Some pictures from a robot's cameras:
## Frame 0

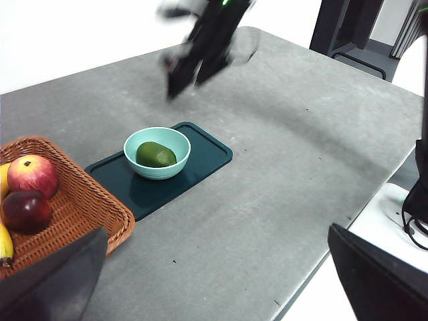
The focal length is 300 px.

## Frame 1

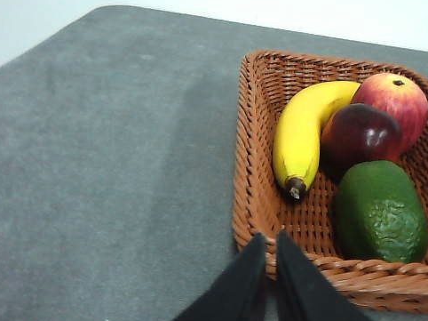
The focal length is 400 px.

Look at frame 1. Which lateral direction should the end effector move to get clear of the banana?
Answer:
left
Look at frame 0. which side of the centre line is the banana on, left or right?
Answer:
left
